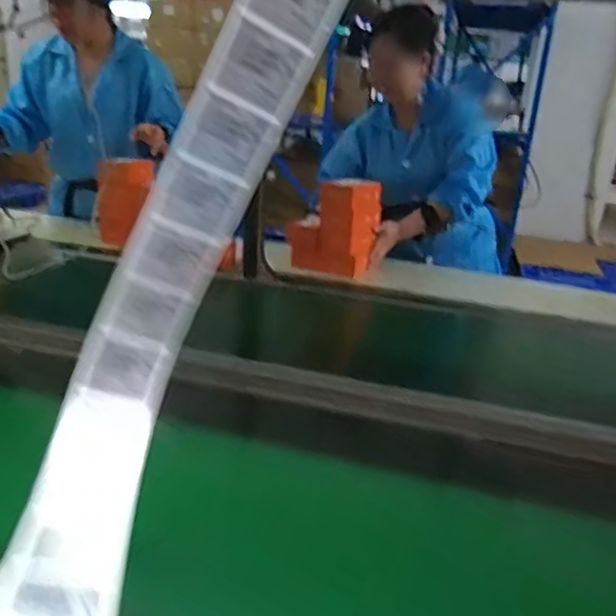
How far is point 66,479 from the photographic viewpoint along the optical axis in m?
0.30

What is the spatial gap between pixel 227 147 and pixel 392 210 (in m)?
1.36

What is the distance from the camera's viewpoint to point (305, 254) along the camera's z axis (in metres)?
1.46

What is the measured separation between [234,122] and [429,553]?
0.82 metres

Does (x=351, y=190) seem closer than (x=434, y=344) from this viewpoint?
Yes

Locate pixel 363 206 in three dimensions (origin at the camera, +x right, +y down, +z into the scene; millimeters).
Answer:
(136, -248, 1417)

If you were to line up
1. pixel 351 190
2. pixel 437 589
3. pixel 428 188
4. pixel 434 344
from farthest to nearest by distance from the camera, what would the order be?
pixel 434 344 → pixel 428 188 → pixel 351 190 → pixel 437 589

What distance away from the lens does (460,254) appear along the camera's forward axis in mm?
1706

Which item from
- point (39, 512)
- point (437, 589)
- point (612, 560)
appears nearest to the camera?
point (39, 512)

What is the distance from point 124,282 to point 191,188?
0.07 m

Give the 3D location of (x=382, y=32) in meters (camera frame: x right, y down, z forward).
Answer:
(0.199, -0.737, 1.550)

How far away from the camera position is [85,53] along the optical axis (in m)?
1.63

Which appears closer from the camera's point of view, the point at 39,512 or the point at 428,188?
the point at 39,512

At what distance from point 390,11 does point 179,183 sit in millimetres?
1431

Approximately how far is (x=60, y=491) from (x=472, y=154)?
55.31 inches

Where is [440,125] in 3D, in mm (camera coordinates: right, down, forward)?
(344, -473, 1500)

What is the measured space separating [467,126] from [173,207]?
4.338 feet

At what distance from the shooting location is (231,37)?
27.5 centimetres

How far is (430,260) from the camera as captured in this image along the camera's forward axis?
5.549 ft

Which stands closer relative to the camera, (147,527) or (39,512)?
(39,512)

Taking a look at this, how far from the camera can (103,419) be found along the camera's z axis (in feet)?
1.07

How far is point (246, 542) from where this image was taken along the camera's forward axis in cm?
99.3

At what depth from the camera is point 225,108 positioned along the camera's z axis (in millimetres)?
289
